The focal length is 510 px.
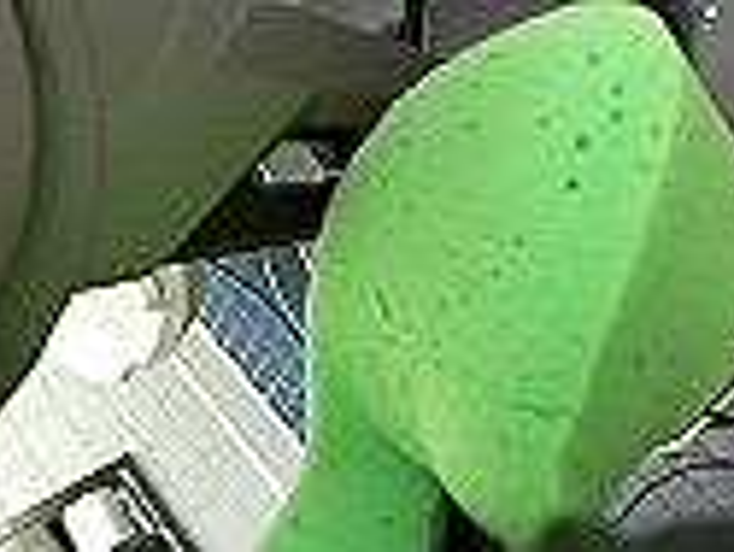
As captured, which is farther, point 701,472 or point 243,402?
point 243,402

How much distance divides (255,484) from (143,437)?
240mm

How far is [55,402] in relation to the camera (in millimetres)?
1037

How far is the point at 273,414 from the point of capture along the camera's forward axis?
1.167 m

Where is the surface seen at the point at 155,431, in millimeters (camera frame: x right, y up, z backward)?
(-425, -315, -1064)

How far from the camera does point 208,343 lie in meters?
1.227

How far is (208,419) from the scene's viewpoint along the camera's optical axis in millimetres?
1114

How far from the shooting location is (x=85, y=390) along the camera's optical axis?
1.072 meters

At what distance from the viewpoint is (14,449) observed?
961 millimetres

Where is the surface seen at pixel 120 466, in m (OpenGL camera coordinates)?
(-0.462, -0.360, -0.994)

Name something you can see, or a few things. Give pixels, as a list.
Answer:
- sponge (543,278)

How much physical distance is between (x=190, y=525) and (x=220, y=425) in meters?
0.203

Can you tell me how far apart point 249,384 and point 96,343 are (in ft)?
1.651

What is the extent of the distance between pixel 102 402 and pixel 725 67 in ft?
3.739

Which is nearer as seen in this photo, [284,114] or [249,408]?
[284,114]

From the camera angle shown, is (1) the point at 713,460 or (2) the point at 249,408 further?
(2) the point at 249,408

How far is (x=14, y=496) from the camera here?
0.915 metres

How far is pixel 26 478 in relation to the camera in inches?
36.94
